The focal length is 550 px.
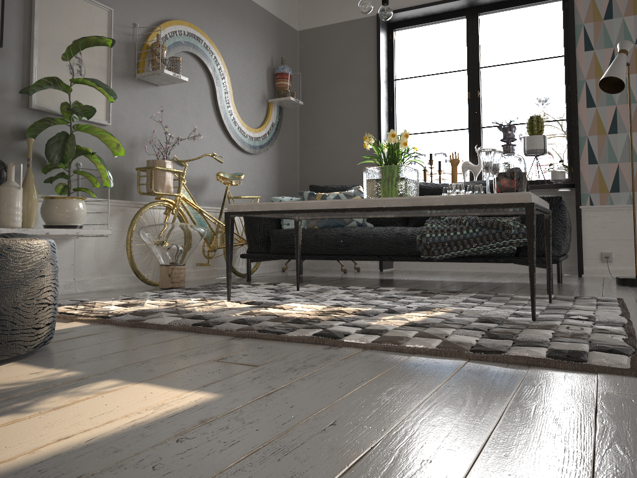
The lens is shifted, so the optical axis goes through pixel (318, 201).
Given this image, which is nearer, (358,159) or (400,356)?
(400,356)

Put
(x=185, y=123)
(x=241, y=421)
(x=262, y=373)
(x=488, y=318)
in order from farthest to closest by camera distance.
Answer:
(x=185, y=123), (x=488, y=318), (x=262, y=373), (x=241, y=421)

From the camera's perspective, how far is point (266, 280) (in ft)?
14.3

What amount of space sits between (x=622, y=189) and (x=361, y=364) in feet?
13.0

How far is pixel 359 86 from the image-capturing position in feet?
18.8

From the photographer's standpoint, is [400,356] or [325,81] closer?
[400,356]

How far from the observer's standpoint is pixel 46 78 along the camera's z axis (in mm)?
3040

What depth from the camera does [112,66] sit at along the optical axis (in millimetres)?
3718

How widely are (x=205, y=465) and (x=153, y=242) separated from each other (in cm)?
281

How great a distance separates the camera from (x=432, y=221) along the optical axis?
3.68 metres

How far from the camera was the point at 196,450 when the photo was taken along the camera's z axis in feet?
2.87

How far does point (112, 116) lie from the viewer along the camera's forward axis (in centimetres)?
375

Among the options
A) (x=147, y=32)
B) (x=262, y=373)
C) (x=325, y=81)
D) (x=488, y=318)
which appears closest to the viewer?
(x=262, y=373)

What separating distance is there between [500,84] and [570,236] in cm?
3399

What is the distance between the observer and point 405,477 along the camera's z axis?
771 millimetres

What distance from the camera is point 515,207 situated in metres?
2.12

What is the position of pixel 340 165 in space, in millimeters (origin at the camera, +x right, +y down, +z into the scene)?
(231, -372, 5764)

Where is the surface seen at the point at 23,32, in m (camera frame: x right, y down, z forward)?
(-1.71, -0.98, 3.19)

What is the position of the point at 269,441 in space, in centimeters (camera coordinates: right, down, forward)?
(-8, 40, 91)

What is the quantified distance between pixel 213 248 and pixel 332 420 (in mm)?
3416

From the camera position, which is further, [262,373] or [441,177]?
[441,177]

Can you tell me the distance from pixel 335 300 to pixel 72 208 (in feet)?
5.16

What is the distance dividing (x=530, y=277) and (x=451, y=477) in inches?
57.3
